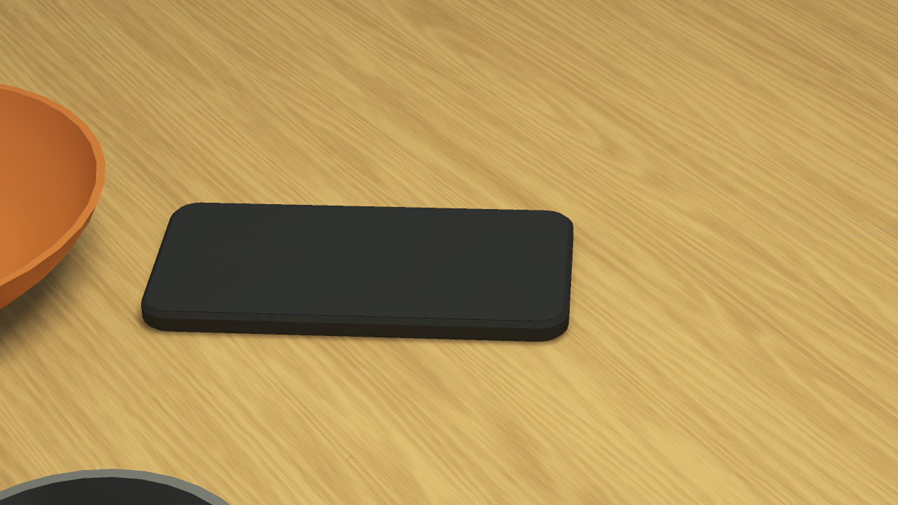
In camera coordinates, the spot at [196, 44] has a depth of 84 centimetres.
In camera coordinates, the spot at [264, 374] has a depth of 66 centimetres.
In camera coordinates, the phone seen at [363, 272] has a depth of 69 centimetres.
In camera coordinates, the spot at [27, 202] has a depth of 73 centimetres.
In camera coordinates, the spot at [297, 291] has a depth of 68 centimetres.
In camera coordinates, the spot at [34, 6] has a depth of 87 centimetres.
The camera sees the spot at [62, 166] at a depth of 72 centimetres.
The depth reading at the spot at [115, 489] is 49 centimetres.
